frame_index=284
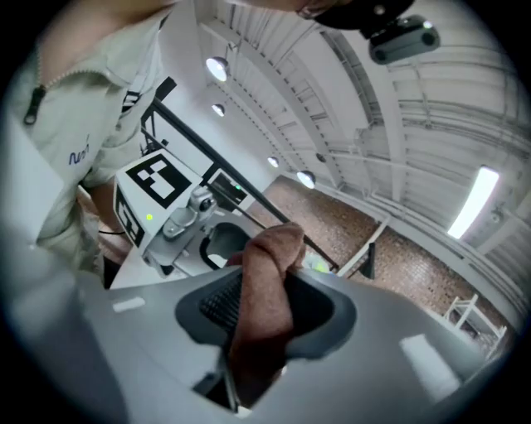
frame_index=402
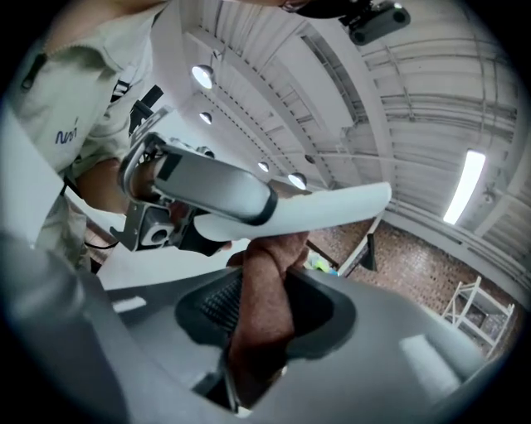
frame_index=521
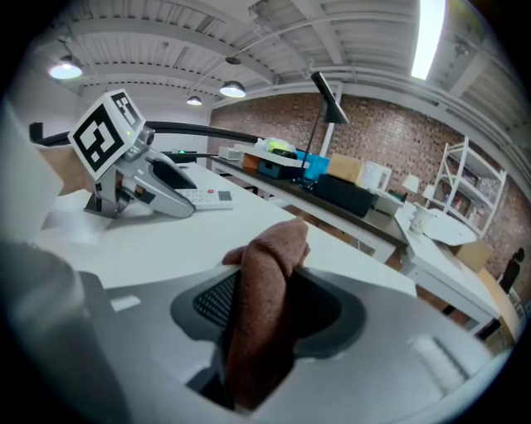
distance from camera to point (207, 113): 4.8 m
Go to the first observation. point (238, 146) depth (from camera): 5.6 m
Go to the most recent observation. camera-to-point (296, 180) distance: 0.5 m
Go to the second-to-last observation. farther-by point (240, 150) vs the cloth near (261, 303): 5.8 m
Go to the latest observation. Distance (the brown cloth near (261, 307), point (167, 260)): 0.1 m
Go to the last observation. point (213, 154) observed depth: 1.0 m
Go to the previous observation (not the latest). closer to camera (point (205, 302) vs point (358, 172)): point (205, 302)
